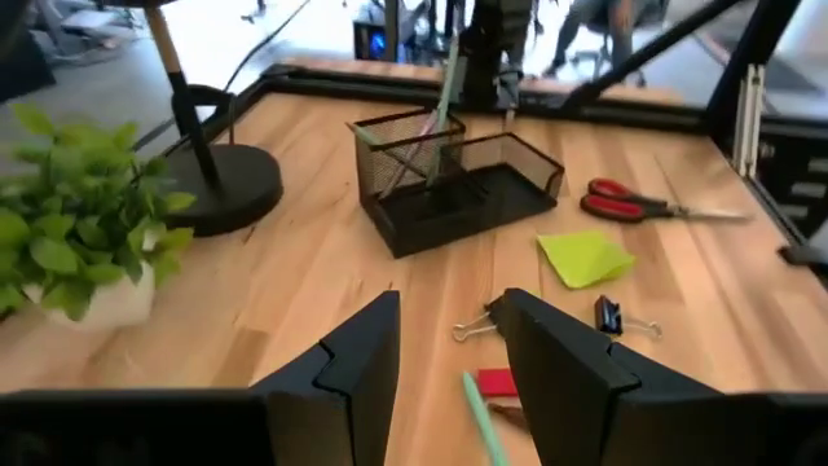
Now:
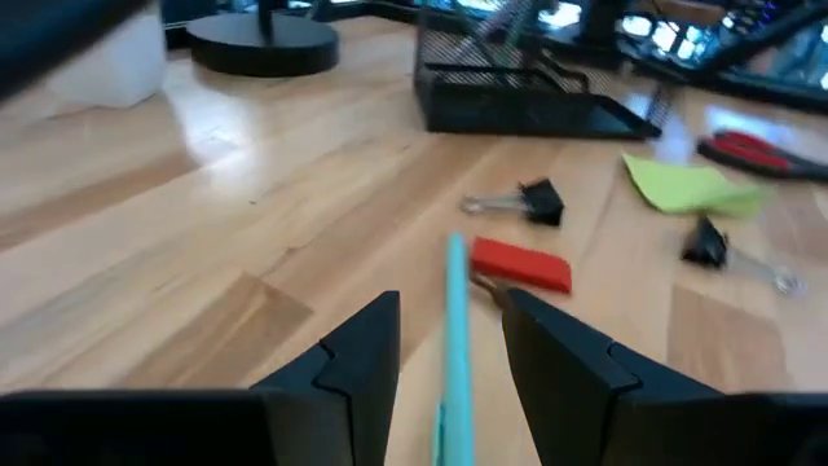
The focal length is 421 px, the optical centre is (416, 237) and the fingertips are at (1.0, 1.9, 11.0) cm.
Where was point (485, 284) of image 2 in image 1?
[500, 410]
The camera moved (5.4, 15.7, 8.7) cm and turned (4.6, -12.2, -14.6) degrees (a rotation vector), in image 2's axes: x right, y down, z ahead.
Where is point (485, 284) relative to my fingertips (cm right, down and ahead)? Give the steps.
Match in image 1: (500, 410)
Lens distortion: small
Without the rotation = (500, 410) rotated by (-4.6, 12.2, 14.6) degrees = (546, 492)
Disparity in y = 492 - 284 = 208 px
Pixels from centre = 492 - 237 = 255 px
Depth = (focal length · move down - pixels from centre · move ahead) / disparity = (421 · 15.7 - 255 · 8.7) / 208 = (6609.7 - 2218.5) / 208 = 4391.2 / 208 = 21.1 cm
Right of the camera = (x - centre x) · depth / focal length = (485 - 416) · 21.1 / 421 = 3.5 cm
Down from the camera = (y - centre y) · depth / focal length = (284 - 237) · 21.1 / 421 = 2.4 cm
From the fingertips = (right, down, depth) - fingertips = (3.5, 2.4, 21.1) - (1.0, 1.9, 11.0) = (2.5, 0.5, 10.1) cm
Between the fingers? no
